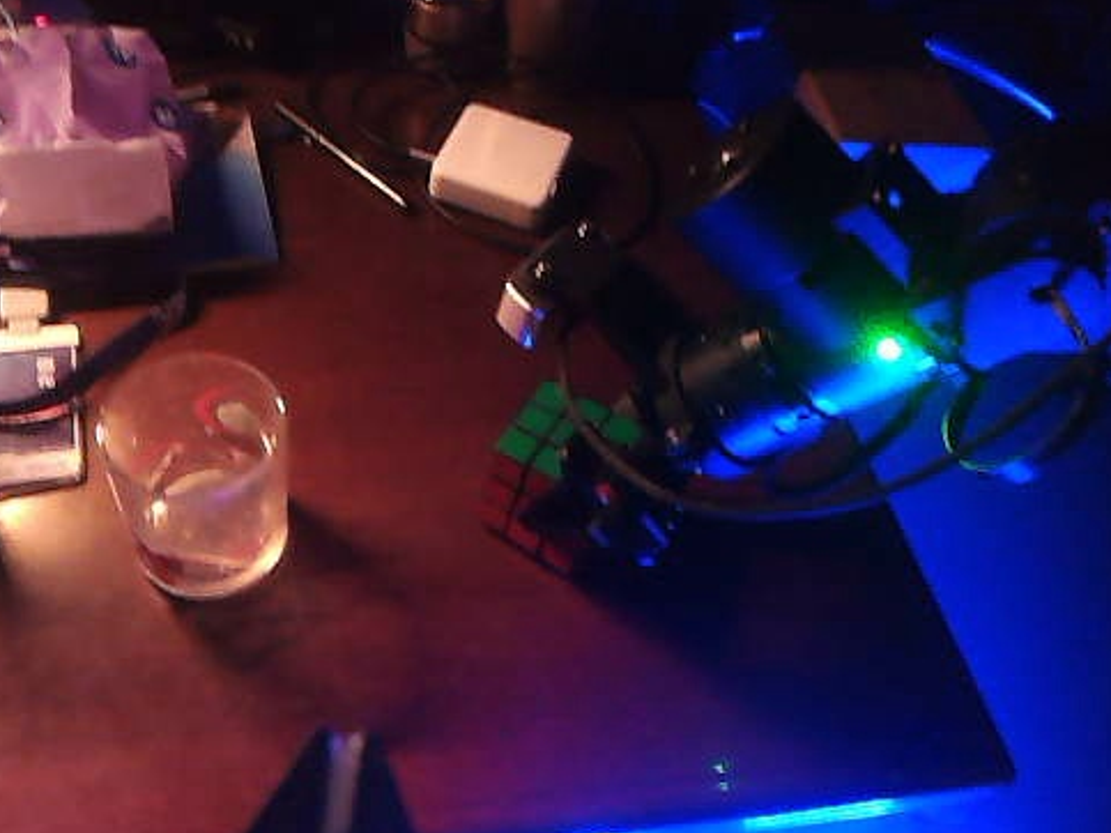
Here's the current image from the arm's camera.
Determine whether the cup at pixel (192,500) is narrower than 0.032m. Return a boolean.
False
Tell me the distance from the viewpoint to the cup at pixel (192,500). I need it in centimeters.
44.4
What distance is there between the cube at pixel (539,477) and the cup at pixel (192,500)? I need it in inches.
6.1
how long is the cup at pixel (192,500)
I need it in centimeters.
11.6
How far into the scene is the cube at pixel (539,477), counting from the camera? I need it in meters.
0.481
